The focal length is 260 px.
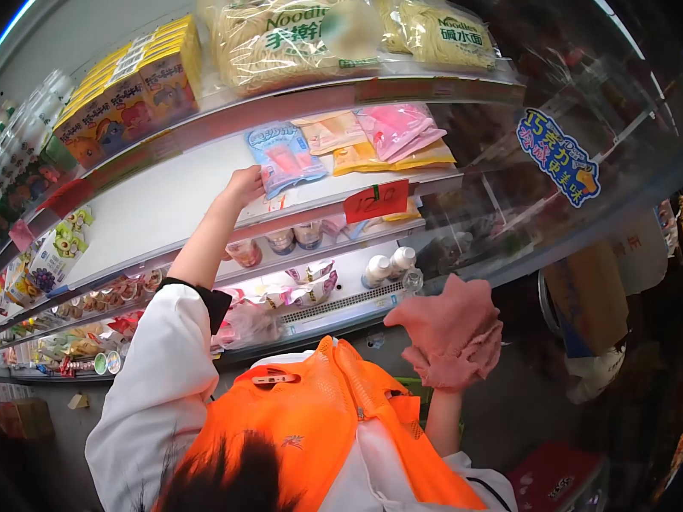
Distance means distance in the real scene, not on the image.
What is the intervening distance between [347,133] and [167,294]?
483 mm

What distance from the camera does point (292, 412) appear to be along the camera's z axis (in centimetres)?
28.8

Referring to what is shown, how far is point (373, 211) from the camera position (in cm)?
58.4

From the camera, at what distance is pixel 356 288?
106.6 cm

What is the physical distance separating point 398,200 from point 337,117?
24.4cm

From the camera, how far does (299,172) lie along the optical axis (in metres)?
0.53

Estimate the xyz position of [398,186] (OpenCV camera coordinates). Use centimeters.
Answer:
(12.3, -14.9, 54.6)

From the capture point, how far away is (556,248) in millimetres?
408

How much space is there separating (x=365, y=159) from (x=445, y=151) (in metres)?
0.19

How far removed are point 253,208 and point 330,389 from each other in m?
0.38

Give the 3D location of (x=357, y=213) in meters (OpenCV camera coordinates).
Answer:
(0.035, -0.093, 0.575)

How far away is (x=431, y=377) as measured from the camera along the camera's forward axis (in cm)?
33.1

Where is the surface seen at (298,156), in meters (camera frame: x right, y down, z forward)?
(-0.094, -0.219, 0.542)

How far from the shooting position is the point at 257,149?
21.25 inches

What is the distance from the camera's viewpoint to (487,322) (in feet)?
1.14

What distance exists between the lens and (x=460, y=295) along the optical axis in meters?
0.33

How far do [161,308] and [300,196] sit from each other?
36.4 cm

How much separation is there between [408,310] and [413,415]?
0.25 meters
